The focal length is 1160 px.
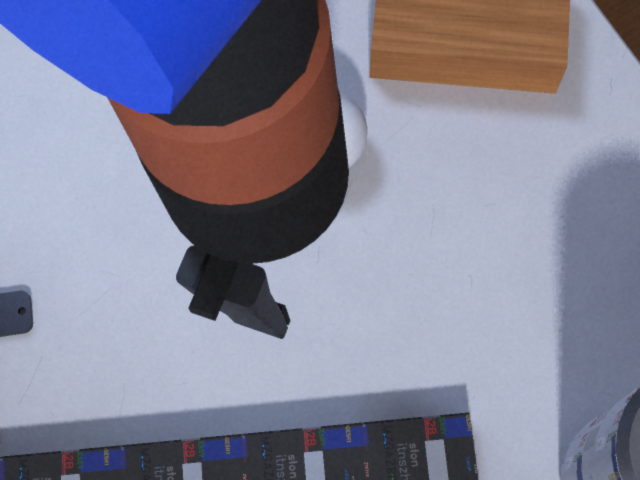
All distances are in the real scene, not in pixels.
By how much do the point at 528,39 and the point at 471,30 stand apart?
2.8 cm

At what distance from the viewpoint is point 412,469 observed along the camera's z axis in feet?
1.74

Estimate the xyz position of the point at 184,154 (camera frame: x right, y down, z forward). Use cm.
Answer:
(-3.3, -2.1, 28.2)

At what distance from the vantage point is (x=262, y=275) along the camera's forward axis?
366mm

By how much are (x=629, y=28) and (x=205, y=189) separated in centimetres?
142.3

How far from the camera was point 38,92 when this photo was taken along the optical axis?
607mm

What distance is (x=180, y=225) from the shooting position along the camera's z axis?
1.146 feet

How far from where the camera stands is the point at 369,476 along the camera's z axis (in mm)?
530

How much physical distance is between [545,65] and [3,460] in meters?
0.32

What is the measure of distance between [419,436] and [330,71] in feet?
0.93

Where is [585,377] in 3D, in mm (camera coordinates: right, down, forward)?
(127, 66, 558)

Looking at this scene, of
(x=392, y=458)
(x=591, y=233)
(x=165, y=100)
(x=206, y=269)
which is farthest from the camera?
(x=591, y=233)

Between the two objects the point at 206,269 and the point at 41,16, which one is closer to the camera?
the point at 41,16

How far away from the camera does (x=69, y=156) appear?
23.46 inches

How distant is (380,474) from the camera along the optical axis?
530 mm

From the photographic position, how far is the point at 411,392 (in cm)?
55.7

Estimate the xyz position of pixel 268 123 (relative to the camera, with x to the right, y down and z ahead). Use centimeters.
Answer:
(-1.2, -2.7, 27.3)

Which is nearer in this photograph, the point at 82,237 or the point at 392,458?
the point at 392,458

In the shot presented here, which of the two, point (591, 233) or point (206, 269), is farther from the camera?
point (591, 233)

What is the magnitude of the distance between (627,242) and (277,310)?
0.24 metres

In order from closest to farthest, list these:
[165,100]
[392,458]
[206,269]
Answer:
1. [165,100]
2. [206,269]
3. [392,458]

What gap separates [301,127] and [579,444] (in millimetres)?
278

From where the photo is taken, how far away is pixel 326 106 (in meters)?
0.30
